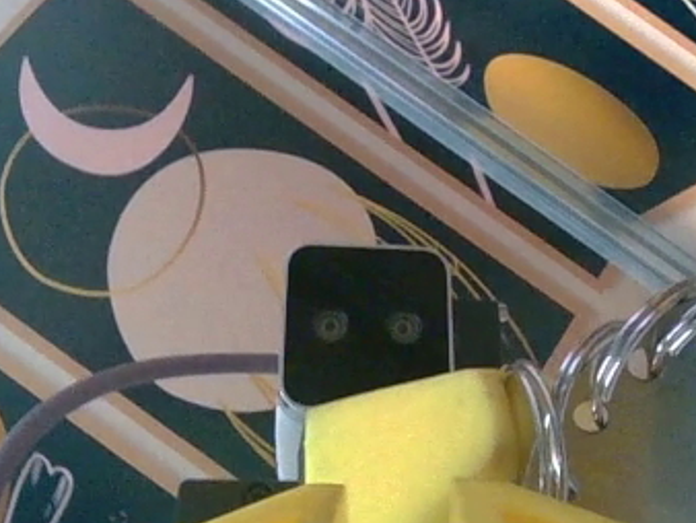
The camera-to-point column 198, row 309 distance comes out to 765mm.
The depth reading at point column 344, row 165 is 806mm.
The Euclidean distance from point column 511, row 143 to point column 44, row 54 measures 467mm.
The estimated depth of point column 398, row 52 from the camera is 797mm.
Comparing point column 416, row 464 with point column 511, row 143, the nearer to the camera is point column 416, row 464.
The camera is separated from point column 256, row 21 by 824mm.
